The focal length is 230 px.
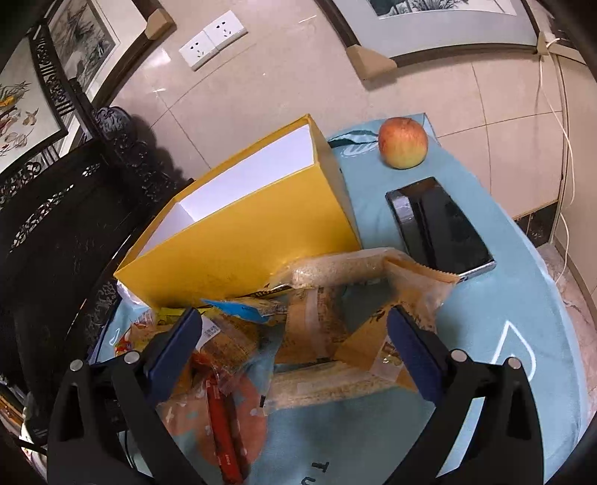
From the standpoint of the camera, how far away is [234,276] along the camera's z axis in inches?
9.05

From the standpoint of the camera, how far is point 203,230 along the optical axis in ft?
0.628

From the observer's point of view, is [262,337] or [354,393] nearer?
[354,393]

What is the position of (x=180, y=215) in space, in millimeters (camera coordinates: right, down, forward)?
(-243, -60, 437)

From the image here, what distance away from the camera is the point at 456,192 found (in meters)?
0.214

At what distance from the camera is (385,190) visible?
29.6 centimetres

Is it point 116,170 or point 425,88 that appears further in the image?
point 116,170

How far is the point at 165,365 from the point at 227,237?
0.451 feet

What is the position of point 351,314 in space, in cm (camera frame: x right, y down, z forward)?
(4.9, 6.2, 19.2)

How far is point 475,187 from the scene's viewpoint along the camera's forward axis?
7.97 inches

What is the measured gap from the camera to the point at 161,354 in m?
0.068

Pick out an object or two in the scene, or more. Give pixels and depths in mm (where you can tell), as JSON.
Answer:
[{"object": "apple", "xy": [403, 143], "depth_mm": 268}, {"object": "dark phone", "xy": [444, 228], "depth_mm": 188}, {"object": "cracker packs", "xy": [328, 336], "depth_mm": 158}, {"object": "box", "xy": [246, 235], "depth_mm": 193}, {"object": "cloth", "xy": [504, 317]}]

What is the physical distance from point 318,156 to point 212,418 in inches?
9.63

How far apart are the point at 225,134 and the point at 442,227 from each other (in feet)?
1.834

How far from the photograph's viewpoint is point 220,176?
0.397 m

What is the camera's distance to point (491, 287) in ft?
0.425

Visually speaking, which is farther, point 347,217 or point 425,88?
point 425,88

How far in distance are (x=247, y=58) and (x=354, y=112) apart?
29.3cm
